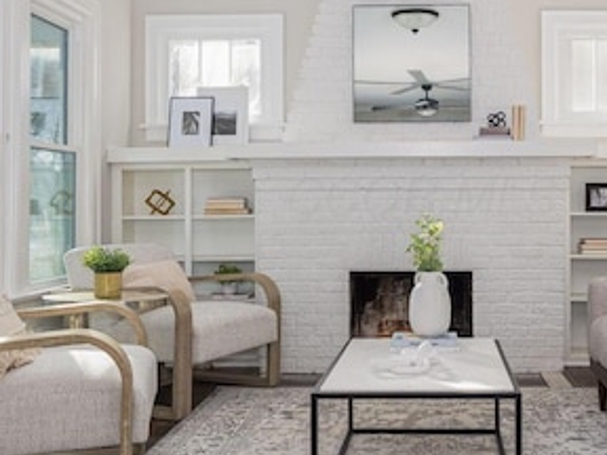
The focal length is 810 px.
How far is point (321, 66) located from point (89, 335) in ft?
10.3

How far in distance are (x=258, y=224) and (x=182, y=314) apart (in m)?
1.39

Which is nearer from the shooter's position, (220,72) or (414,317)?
(414,317)

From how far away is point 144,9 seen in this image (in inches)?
229

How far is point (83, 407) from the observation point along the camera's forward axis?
2661 mm

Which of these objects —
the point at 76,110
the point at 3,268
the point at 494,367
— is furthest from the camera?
the point at 76,110

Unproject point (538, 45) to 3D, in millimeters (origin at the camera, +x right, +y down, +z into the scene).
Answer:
(1603, -1248, 5323)

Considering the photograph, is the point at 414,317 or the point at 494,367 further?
the point at 414,317

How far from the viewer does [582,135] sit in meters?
5.29

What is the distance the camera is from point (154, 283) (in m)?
4.42

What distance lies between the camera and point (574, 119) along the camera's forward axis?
531 centimetres

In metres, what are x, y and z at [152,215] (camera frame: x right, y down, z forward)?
(-0.98, -0.08, 5.58)

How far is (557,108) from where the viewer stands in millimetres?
5307

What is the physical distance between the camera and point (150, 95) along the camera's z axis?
19.1 ft

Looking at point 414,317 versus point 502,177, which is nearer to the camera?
point 414,317

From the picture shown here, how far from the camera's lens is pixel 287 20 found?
562cm

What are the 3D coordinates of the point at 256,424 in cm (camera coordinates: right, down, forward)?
(-21, 92, 389)

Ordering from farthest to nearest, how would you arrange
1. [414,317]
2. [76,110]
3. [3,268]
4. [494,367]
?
[76,110]
[3,268]
[414,317]
[494,367]

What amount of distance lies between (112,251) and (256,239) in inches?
48.0

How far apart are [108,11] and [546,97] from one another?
2.95m

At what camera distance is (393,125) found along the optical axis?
5298 mm

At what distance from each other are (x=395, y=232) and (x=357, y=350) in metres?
1.75

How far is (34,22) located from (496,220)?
2.92 meters
